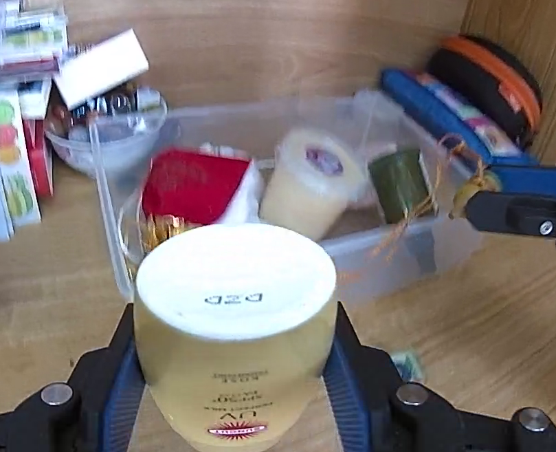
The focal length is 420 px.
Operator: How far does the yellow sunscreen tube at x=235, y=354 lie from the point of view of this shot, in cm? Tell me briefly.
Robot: The yellow sunscreen tube at x=235, y=354 sits 8.7 cm from the camera.
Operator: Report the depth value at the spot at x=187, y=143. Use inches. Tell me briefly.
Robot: The spot at x=187, y=143 has a depth from the camera of 12.6 in.
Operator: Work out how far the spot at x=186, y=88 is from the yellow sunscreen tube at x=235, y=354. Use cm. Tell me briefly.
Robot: From the spot at x=186, y=88 to the yellow sunscreen tube at x=235, y=354 it is 36.5 cm.
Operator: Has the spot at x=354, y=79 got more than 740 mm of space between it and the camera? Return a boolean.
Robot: false
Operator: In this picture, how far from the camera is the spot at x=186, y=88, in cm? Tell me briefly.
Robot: In this image, the depth of the spot at x=186, y=88 is roughly 40.2 cm.
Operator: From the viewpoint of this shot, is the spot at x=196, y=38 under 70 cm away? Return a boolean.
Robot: true
